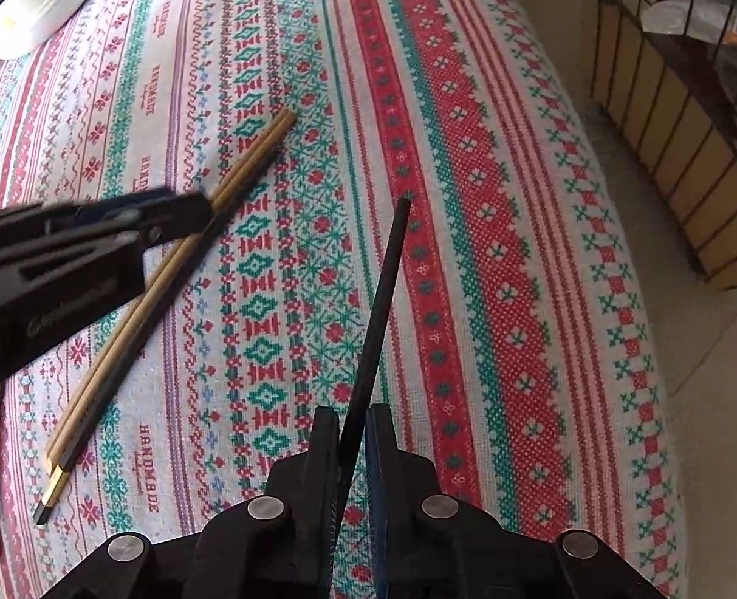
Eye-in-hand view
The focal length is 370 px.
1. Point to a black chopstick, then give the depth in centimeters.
(x=131, y=350), 19.0 centimeters
